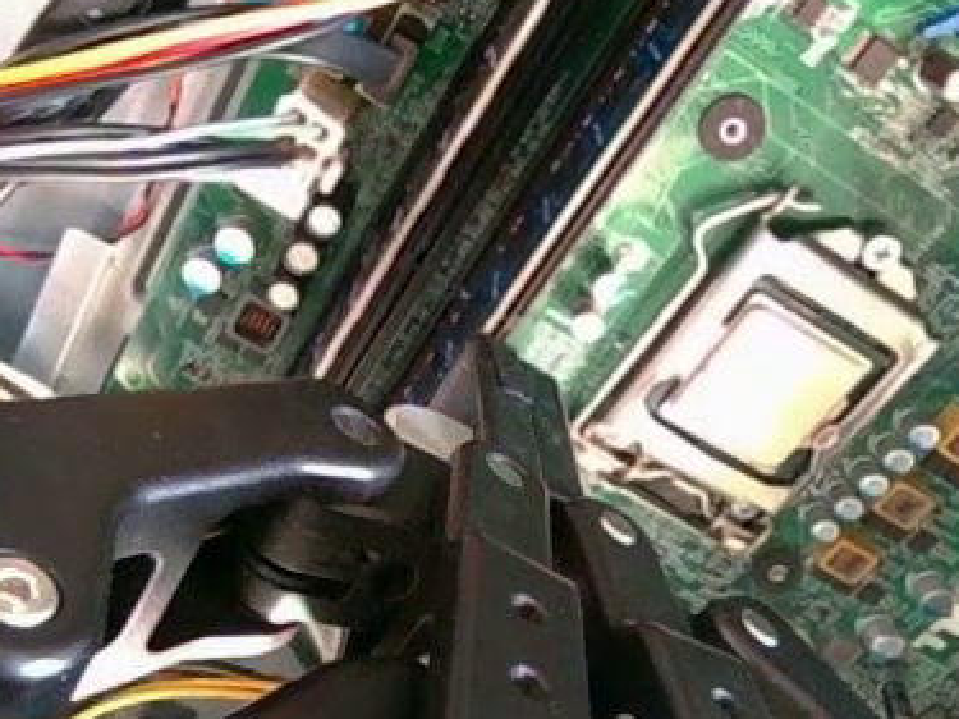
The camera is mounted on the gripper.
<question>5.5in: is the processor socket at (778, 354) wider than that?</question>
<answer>No.</answer>
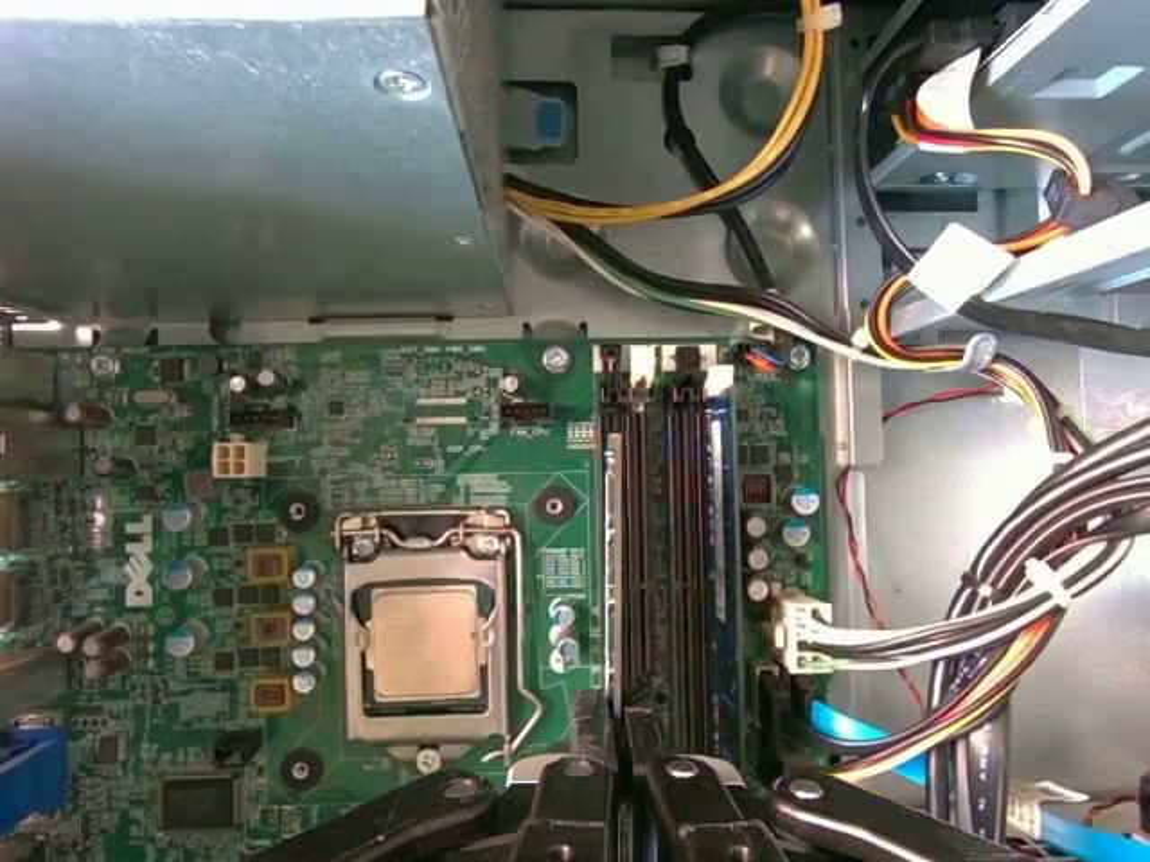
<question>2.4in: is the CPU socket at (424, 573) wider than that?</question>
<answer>No.</answer>
